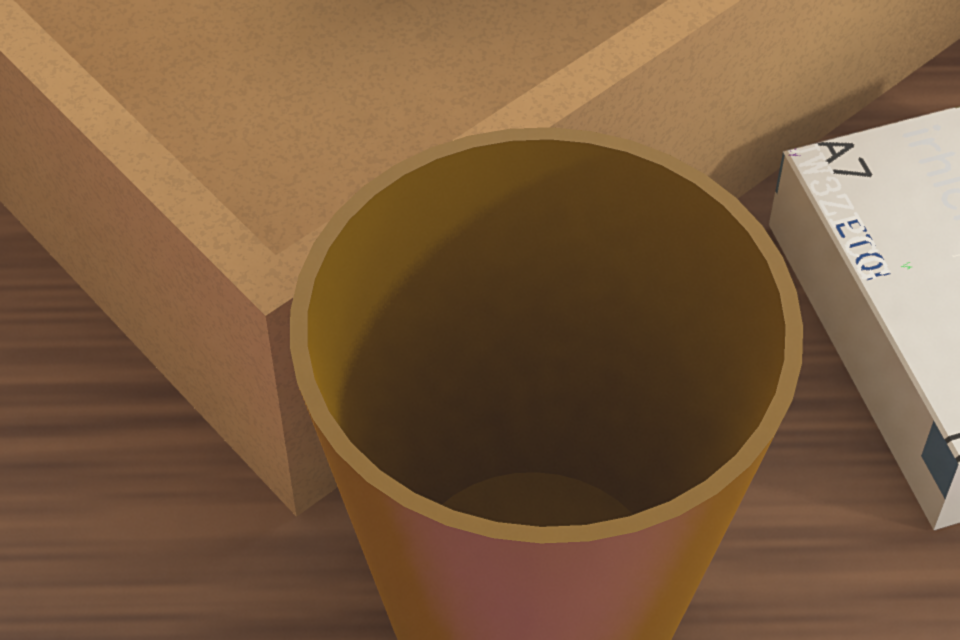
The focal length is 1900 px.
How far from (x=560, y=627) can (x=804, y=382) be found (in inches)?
4.99

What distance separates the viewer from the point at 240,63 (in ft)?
1.633

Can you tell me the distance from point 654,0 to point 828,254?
0.109m

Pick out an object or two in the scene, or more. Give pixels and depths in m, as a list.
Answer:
- cup (543, 381): 0.401 m

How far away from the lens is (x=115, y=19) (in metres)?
0.507

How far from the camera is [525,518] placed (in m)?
0.416

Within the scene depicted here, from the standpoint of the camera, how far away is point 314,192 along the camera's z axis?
0.472 meters

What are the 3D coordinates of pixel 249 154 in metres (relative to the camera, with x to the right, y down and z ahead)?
(-0.058, -0.042, 0.479)

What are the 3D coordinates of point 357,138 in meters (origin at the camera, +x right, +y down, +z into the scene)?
(-0.031, -0.046, 0.482)

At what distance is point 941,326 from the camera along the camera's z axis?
41.6cm

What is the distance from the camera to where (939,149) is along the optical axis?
446 mm

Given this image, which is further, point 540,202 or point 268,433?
point 268,433

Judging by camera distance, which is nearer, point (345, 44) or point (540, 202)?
point (540, 202)

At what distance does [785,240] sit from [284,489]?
5.38 inches

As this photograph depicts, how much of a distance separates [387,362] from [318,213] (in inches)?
4.04

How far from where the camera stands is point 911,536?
1.371 feet

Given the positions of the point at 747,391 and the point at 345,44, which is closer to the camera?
the point at 747,391

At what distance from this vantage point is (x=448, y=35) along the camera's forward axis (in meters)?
0.504
